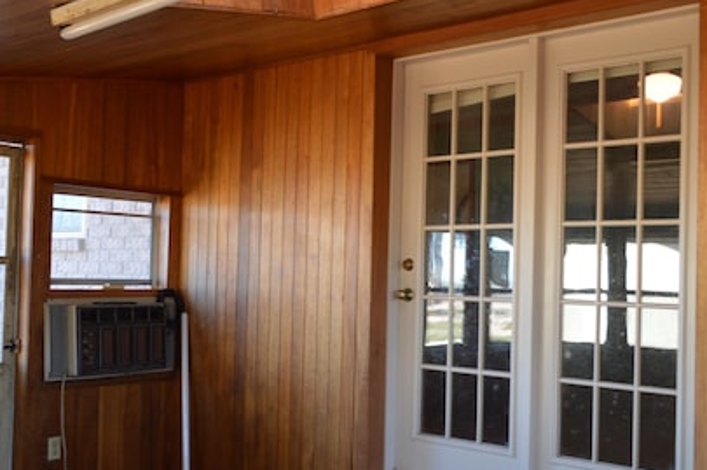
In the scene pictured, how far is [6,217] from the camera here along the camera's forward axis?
4.70 meters

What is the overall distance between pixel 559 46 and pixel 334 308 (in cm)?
162

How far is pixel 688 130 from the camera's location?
3.62 m

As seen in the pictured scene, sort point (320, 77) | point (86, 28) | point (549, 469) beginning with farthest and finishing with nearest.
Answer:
1. point (320, 77)
2. point (549, 469)
3. point (86, 28)

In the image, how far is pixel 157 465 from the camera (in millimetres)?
5254

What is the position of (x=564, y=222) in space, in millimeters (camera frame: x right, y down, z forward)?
(910, -53, 3969)

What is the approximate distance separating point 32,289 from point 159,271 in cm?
84

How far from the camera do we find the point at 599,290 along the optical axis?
12.6ft

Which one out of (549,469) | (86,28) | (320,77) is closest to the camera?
(86,28)

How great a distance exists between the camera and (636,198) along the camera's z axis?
148 inches

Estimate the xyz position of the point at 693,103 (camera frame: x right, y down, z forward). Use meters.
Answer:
(1.33, -0.51, 3.62)

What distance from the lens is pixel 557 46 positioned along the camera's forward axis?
4.04 m

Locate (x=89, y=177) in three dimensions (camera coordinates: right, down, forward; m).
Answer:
(-1.43, -0.31, 4.93)

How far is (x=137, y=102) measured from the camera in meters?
5.19

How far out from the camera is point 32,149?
4.73m

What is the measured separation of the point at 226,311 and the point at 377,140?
1385 millimetres

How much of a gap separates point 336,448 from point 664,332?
66.0 inches

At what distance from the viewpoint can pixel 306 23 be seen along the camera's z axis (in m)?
3.96

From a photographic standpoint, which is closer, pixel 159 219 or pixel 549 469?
pixel 549 469

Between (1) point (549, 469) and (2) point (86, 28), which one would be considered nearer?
(2) point (86, 28)

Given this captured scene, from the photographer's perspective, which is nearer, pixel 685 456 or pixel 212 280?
pixel 685 456

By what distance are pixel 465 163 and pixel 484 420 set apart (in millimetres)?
1186

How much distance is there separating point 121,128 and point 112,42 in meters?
1.11
